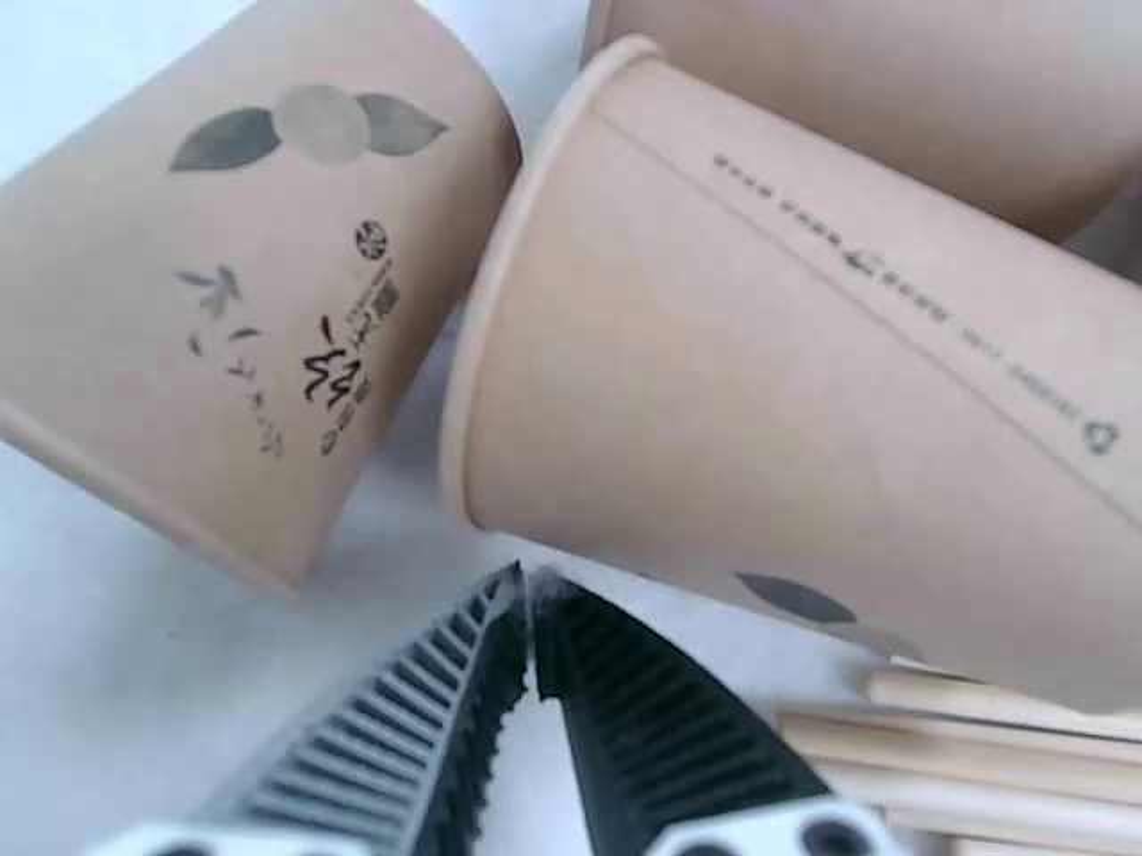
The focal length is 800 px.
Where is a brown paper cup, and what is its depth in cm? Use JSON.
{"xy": [762, 375], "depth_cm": 9.8}
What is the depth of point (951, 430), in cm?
9.4
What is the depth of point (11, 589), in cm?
18.7
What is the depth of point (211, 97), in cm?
11.2
